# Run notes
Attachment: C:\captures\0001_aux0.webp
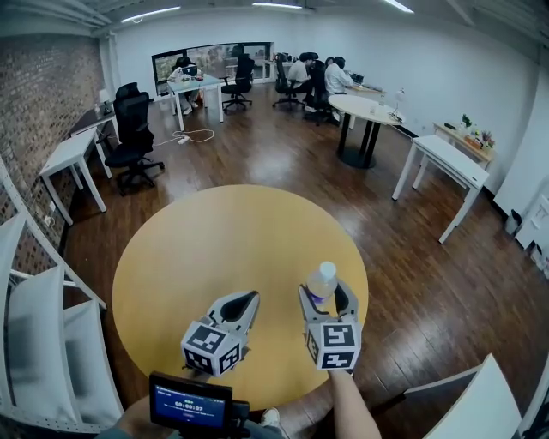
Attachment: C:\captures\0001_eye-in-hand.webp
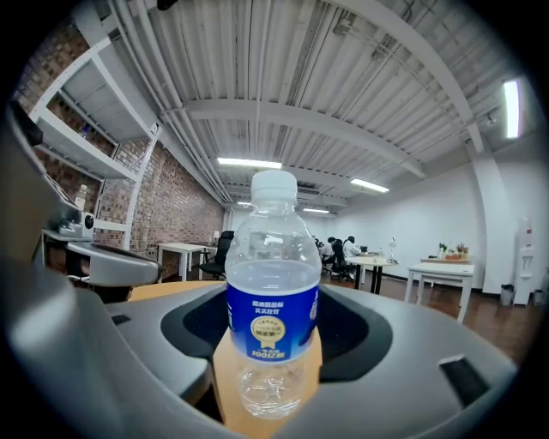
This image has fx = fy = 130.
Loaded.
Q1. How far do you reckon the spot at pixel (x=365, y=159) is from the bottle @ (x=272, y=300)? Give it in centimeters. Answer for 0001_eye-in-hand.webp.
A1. 320

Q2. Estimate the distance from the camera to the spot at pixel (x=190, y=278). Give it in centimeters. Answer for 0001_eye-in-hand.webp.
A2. 218

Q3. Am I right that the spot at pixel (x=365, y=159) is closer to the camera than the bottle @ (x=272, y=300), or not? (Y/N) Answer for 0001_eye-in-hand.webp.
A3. N

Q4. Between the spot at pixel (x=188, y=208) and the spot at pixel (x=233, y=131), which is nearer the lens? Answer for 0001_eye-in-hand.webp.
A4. spot at pixel (x=233, y=131)

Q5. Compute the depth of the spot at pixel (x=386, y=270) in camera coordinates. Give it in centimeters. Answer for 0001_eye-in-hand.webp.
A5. 256

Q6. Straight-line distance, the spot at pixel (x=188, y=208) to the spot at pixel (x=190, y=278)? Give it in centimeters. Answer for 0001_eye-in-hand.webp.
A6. 146

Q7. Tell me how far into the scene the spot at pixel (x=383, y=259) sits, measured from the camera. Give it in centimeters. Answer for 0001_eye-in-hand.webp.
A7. 154

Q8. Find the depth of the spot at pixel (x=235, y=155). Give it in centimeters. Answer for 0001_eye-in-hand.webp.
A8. 266

